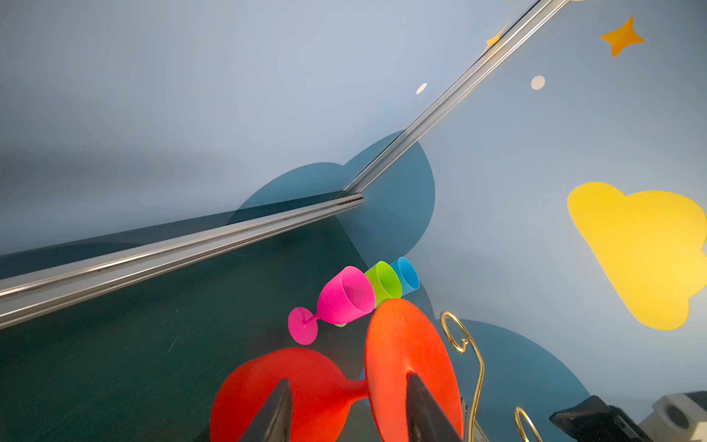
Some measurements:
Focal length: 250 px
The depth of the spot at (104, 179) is 22.1 cm.
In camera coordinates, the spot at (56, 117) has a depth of 15.9 cm.
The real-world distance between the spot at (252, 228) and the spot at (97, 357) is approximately 23.6 cm.
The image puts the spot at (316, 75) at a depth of 27.2 cm.
